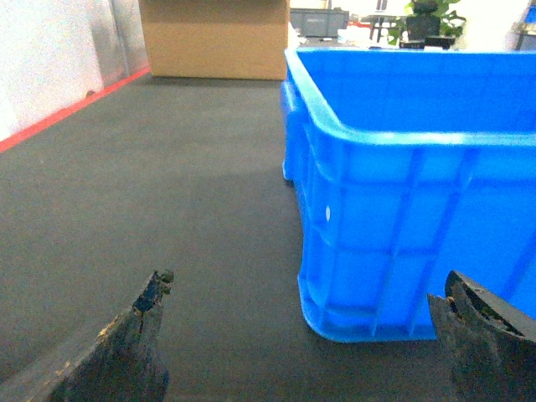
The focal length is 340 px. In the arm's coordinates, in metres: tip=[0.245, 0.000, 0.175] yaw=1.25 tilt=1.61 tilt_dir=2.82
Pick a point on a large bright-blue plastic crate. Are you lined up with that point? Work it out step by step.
Large bright-blue plastic crate: pixel (410, 163)
Where the gripper would land if lowered vertically: below the picture
Error right in the picture ~ 0.062 m
Error up in the picture ~ 0.088 m
Picture right, in the arm's axes = (cos(yaw), sin(yaw)) = (cos(1.25), sin(1.25)) = (0.315, 0.949)
Picture up, in the arm's axes = (-sin(yaw), cos(yaw)) = (-0.949, 0.315)
Move = error right * picture right + error up * picture up = 0.062 * (0.315, 0.949) + 0.088 * (-0.949, 0.315) = (-0.064, 0.087) m
Target = tip + move = (0.245, 0.000) + (-0.064, 0.087) = (0.181, 0.087) m
Distance to move = sqrt((-0.064)**2 + 0.087**2) = 0.108 m
Lined up (within 0.02 m)? 0.108 >= 0.02, so no
